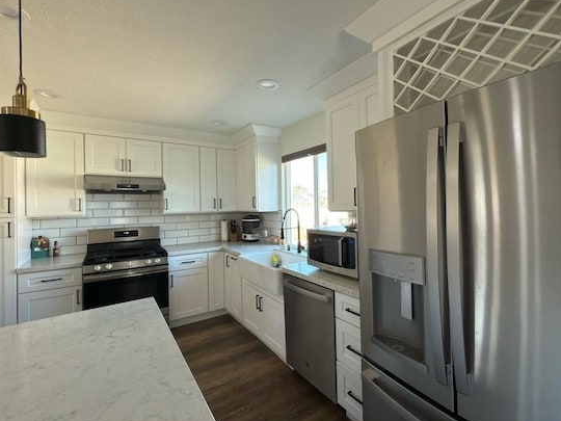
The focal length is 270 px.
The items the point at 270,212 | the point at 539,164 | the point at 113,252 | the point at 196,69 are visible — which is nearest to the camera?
the point at 539,164

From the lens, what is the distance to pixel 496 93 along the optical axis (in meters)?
0.76

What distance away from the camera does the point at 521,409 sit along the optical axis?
0.74 m

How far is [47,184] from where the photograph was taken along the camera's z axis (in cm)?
285

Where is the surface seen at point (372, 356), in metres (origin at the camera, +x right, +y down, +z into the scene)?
(0.44, 0.68, 1.25)

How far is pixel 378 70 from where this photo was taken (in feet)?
4.74

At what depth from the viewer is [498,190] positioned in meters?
0.76

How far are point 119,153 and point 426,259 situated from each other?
3336 mm

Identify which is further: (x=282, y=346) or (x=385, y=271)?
(x=282, y=346)

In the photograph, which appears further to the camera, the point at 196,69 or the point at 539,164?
the point at 196,69

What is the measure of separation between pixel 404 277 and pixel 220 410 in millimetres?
1725

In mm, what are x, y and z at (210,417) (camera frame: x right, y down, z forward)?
(-168, 508, 690)

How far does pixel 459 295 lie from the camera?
32.9 inches

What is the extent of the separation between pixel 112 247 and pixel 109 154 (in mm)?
1078

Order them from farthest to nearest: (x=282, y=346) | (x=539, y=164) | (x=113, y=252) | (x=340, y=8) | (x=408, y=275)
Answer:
(x=113, y=252) > (x=282, y=346) > (x=340, y=8) > (x=408, y=275) > (x=539, y=164)

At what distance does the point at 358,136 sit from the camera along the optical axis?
1249 mm

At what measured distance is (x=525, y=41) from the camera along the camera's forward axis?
854 mm

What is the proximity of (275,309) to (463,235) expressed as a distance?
6.23 feet

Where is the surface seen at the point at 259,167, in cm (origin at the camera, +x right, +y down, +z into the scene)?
(-26, -55, 344)

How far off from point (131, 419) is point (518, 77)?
4.45 ft

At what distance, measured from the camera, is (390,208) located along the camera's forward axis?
110cm

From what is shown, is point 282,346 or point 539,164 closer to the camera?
point 539,164

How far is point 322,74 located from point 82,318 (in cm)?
206
